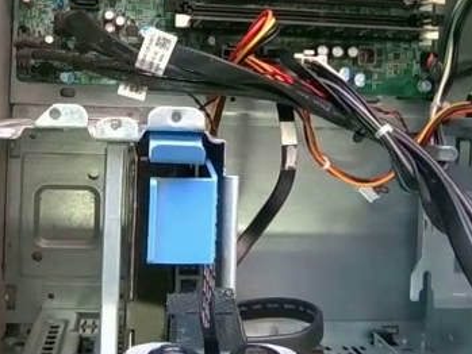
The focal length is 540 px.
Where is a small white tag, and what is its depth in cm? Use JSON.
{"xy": [158, 45], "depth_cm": 22.8}
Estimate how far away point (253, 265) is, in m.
0.325
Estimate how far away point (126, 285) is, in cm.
16.6
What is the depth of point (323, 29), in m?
0.289
